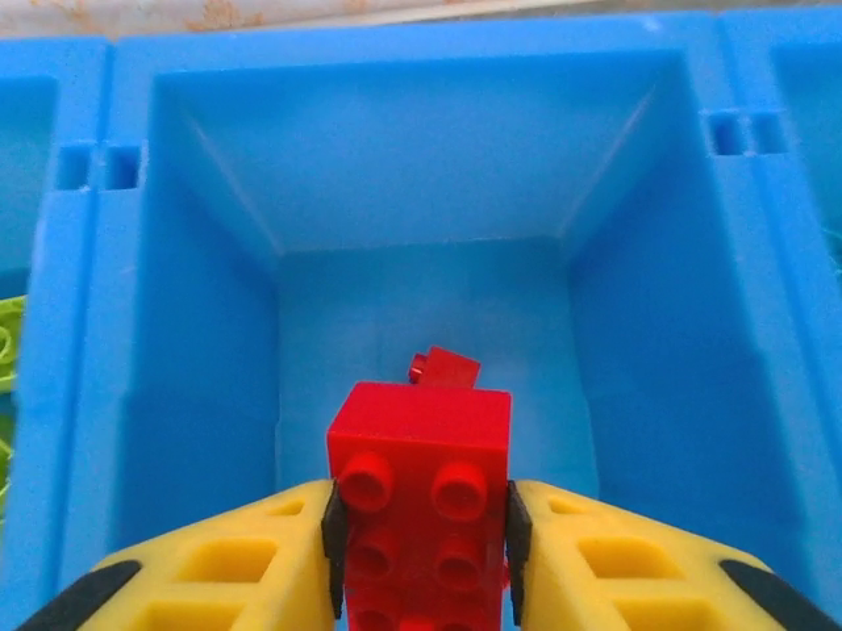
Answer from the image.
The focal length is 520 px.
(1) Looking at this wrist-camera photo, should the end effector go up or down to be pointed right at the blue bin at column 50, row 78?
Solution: up
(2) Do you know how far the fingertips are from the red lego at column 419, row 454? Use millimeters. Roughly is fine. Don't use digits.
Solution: fifteen millimetres
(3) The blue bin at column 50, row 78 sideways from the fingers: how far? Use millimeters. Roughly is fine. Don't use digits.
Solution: left ninety millimetres
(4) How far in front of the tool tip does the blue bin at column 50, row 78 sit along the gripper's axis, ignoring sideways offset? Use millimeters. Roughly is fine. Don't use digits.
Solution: sixty-four millimetres
